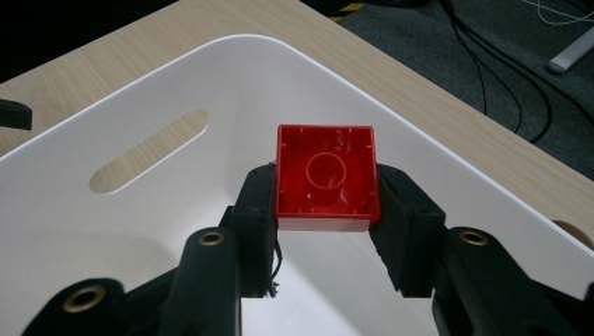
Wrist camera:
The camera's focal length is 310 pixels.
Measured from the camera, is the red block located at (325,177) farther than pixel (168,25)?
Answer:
no
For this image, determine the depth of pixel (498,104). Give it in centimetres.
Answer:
119.6 cm
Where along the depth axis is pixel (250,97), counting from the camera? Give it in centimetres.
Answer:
21.5 cm
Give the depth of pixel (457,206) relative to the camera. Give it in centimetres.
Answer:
15.3 cm
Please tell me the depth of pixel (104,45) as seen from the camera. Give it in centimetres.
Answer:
39.6 cm
